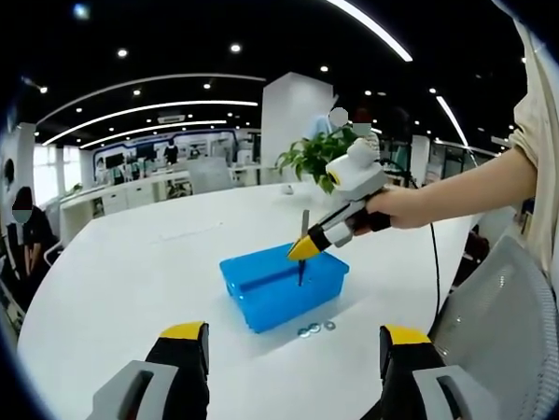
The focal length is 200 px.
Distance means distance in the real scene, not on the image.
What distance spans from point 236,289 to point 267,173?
10.311 ft

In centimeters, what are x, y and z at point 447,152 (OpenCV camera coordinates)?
(428.2, -166.5, 361.1)

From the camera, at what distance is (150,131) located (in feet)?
13.011

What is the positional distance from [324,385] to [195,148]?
520.0 cm

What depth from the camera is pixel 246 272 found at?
312mm

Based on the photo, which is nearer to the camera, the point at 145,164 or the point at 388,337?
the point at 388,337

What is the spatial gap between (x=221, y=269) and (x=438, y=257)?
49.9 centimetres

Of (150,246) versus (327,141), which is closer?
(150,246)

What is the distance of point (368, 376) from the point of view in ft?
0.463

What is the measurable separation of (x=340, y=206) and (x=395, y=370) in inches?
10.60

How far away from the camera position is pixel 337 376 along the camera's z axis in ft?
0.490

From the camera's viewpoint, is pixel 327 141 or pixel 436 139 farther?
pixel 436 139

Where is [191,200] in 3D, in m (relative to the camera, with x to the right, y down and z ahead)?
(-0.454, -0.058, 0.952)

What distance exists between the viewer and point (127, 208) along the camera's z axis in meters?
1.936

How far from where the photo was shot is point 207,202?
35.14 inches

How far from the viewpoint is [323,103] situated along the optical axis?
2.866 m

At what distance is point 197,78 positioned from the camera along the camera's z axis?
294.4 centimetres
